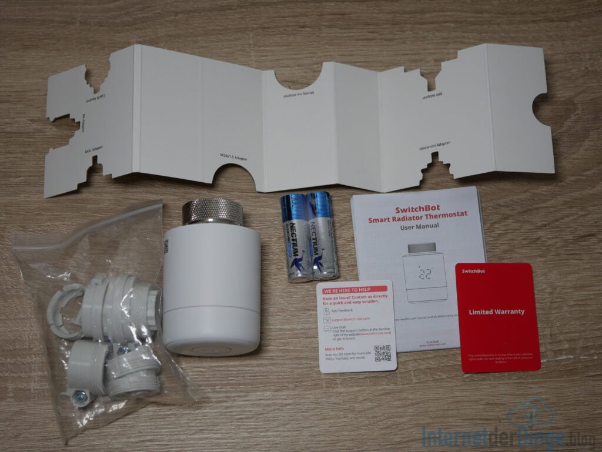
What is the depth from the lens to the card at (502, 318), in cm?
59.6
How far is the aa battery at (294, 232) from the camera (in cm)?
60.1
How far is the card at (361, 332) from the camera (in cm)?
59.4
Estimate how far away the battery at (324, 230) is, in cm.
60.2
